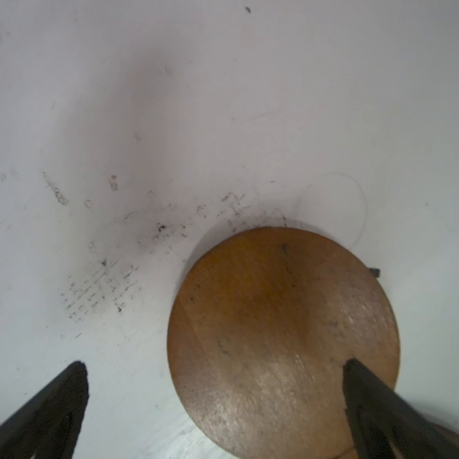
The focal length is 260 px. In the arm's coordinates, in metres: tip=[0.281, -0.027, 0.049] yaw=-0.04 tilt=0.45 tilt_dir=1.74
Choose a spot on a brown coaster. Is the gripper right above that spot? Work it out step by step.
Brown coaster: at (278, 310)
Spot straight below the gripper: (222, 337)
Error right in the image ≈ 0.026 m
Error up in the image ≈ 0.013 m
Image right, in the arm's axes = (cos(yaw), sin(yaw)) = (cos(-0.04), sin(-0.04)) = (0.999, -0.040)
Image up, in the arm's axes = (-sin(yaw), cos(yaw)) = (0.040, 0.999)
Move = error right × image right + error up × image up = 0.026 × (0.999, -0.040) + 0.013 × (0.040, 0.999) = (0.026, 0.012) m
Goal = tip + move = (0.281, -0.027) + (0.026, 0.012) = (0.307, -0.015) m
Length of the move = √(0.026² + 0.012²) = 0.029 m
Lined up (within 0.02 m)? 0.029 ≥ 0.02, so no
